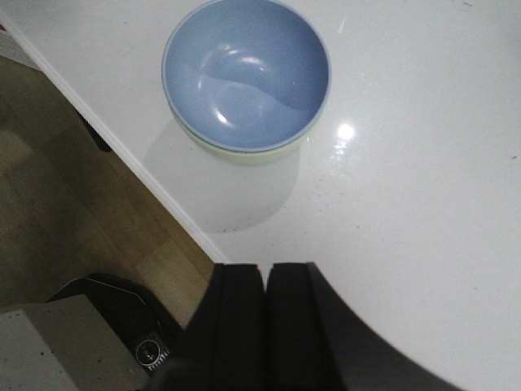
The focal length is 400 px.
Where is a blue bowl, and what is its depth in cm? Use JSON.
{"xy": [245, 75], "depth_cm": 37.6}
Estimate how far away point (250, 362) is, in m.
0.07
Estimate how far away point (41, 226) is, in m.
1.11
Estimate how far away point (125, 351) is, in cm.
82.5
